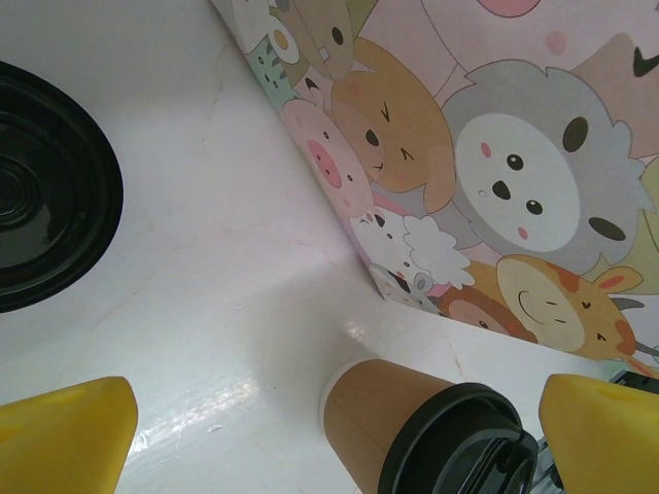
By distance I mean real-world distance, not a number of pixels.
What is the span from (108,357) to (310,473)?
0.481 feet

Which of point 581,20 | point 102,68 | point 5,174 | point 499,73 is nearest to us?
point 581,20

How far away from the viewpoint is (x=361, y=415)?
0.700ft

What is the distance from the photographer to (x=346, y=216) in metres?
0.232

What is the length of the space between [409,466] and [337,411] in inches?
2.94

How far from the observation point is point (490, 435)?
17.8 cm

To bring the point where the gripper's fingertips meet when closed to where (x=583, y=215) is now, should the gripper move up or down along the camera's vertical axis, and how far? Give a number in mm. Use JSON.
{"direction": "up", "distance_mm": 44}

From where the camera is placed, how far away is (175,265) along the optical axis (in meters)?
0.211

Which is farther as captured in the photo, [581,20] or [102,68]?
[102,68]

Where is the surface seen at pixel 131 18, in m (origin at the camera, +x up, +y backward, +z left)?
(0.110, -0.193, 0.096)

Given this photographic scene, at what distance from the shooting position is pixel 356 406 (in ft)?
0.728

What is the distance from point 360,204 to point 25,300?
146mm

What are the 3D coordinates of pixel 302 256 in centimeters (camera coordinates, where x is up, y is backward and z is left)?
(-0.6, -24.5, 1.7)

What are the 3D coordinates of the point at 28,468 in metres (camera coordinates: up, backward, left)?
(-0.035, -0.064, 0.048)

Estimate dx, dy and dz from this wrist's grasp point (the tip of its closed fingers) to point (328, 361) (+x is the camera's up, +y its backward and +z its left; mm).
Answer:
(-39, -166, 2)

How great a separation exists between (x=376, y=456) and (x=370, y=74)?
0.164m

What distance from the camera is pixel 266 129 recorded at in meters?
0.229

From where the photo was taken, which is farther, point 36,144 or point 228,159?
point 228,159

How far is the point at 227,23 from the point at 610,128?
186 millimetres

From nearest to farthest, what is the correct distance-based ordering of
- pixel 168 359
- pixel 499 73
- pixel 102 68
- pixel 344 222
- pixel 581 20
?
pixel 581 20
pixel 499 73
pixel 102 68
pixel 168 359
pixel 344 222

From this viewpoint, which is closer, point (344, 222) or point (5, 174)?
point (5, 174)

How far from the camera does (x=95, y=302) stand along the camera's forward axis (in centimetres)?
19.5

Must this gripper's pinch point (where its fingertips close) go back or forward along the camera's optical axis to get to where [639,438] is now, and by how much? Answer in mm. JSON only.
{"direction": "back", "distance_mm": 29}

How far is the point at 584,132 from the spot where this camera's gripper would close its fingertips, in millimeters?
91

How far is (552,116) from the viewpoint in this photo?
0.348ft

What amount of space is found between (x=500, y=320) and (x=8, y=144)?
21.8cm

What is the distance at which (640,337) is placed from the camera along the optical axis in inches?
5.15
